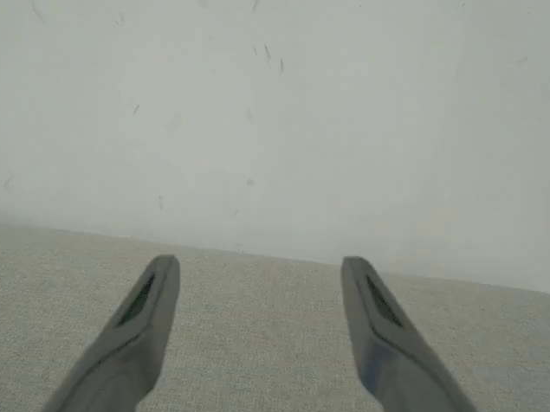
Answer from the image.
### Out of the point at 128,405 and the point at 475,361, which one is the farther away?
point at 475,361

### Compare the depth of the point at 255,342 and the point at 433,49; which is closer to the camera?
point at 255,342

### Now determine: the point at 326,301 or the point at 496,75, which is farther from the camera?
point at 496,75

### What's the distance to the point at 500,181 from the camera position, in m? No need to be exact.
0.53

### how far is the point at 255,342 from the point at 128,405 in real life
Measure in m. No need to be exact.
0.26

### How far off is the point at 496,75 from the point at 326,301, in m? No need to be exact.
0.32

